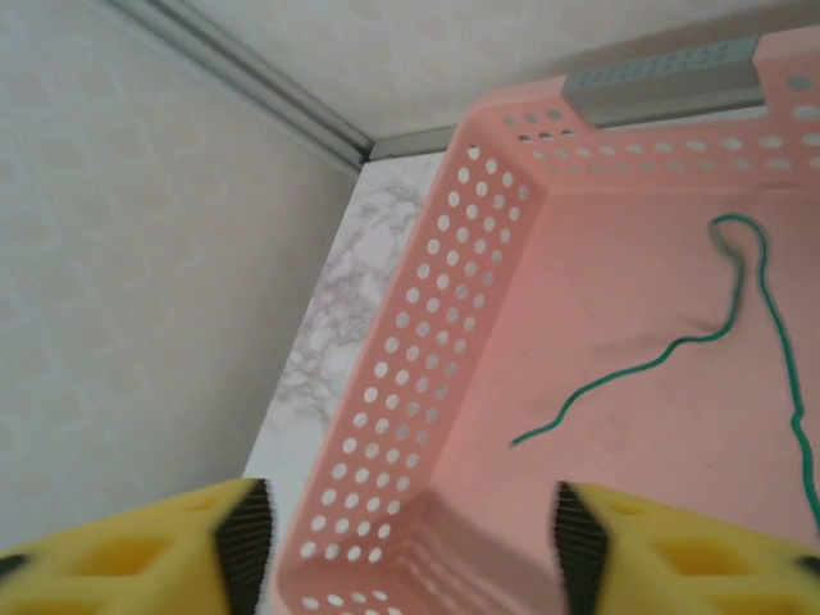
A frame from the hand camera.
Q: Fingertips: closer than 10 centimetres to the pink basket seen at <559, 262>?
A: No
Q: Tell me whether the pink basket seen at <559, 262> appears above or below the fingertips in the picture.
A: Above
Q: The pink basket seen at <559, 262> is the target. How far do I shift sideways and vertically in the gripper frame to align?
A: 8.7 centimetres to the right, then 3.2 centimetres down
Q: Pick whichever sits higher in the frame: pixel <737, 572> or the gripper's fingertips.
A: The gripper's fingertips
